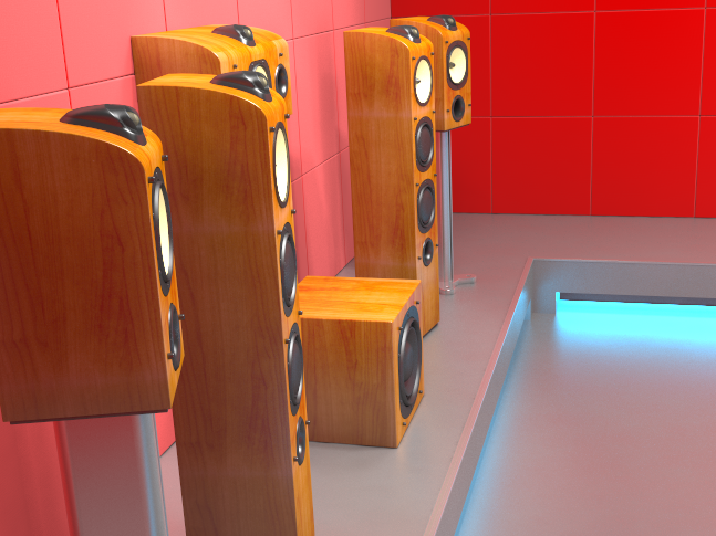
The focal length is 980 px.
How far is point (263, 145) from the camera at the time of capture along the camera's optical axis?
1.75 m

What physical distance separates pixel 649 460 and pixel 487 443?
502 mm

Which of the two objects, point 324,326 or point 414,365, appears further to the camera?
point 414,365

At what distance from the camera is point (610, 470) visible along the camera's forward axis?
2944 mm

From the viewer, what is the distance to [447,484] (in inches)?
94.8

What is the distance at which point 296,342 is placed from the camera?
1.99 meters

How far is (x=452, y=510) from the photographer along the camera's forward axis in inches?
95.4

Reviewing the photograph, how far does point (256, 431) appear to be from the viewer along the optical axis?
1.92m

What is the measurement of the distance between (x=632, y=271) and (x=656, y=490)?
4.93ft

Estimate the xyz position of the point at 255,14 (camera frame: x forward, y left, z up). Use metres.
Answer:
(3.17, 0.33, 0.82)

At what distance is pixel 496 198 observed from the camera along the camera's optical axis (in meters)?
5.03

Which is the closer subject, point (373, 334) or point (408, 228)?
point (373, 334)

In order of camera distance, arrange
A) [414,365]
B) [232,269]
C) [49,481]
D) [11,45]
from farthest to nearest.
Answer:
[414,365] > [49,481] > [11,45] > [232,269]

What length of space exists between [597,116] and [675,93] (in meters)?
0.38

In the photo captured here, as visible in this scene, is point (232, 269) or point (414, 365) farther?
point (414, 365)

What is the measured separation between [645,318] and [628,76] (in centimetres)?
125

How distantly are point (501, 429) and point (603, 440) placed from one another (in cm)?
33

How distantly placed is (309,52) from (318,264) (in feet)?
2.70

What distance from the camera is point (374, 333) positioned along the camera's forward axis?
2.53 metres

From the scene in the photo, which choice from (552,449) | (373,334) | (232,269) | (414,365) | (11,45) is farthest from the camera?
(552,449)

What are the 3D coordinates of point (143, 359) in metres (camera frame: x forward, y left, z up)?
(1.35, 0.29, -0.13)

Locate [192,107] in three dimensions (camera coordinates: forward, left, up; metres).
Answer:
(1.74, 0.29, 0.28)

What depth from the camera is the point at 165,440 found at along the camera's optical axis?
2.65 metres
